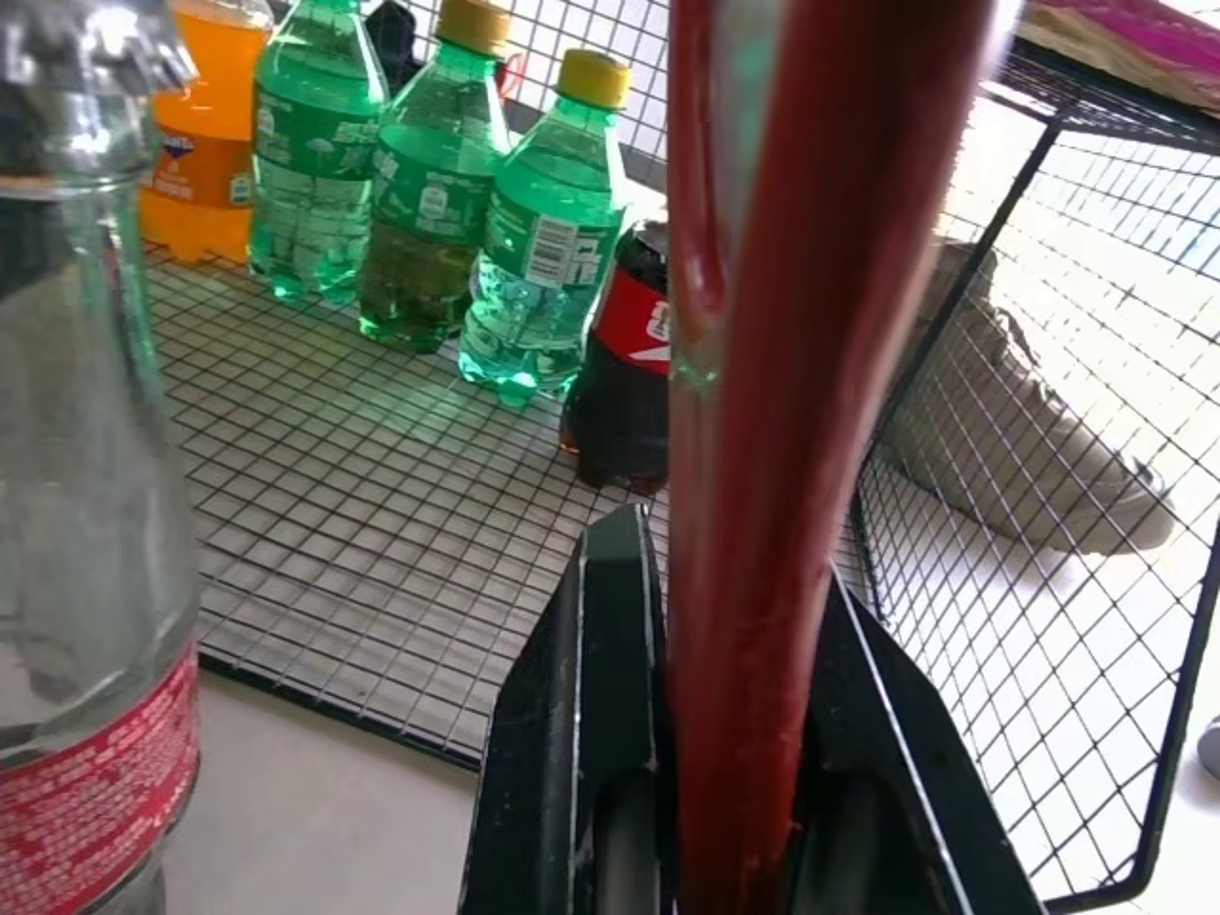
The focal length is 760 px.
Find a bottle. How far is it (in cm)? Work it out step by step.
Pixel: (561, 185)
Endpoints: (508, 405), (596, 52)
Apparent span = √((596 − 508)² + (405 − 52)²) = 364 px
Real span ≈ 15.7 cm
Depth = focal length × real span / apparent span = 760 × 15.7 / 364 = 32.8 cm
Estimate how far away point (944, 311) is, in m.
0.371
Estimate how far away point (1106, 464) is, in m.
0.386
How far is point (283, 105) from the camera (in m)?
0.322
